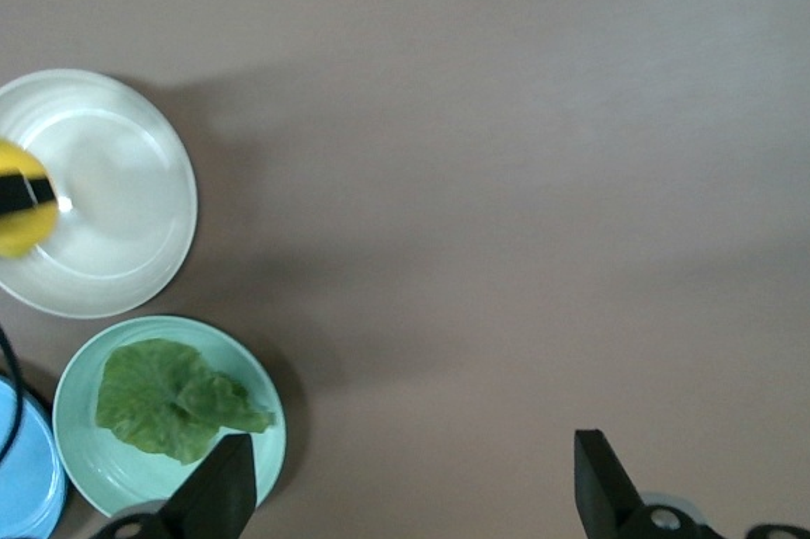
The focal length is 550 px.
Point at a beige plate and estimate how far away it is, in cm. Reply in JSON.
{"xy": [117, 202], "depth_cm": 44.1}
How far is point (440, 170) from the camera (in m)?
0.438
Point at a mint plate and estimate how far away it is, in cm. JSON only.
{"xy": [98, 484], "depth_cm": 45.0}
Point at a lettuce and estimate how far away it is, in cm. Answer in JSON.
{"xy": [167, 399], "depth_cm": 43.8}
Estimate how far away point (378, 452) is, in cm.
47.5
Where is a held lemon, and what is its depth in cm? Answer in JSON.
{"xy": [16, 222], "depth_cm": 37.8}
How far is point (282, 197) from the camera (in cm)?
44.5
